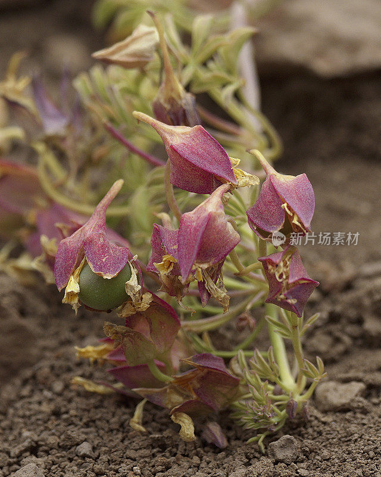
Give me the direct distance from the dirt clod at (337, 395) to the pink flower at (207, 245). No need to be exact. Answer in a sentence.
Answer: The real-world distance between the dirt clod at (337, 395) and the pink flower at (207, 245) is approximately 6 cm.
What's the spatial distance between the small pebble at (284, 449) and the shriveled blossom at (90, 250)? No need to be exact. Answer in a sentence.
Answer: Between the small pebble at (284, 449) and the shriveled blossom at (90, 250), the distance is 6 cm.
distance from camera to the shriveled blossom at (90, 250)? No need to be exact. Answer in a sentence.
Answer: In this image, the depth of the shriveled blossom at (90, 250) is roughly 16 cm.
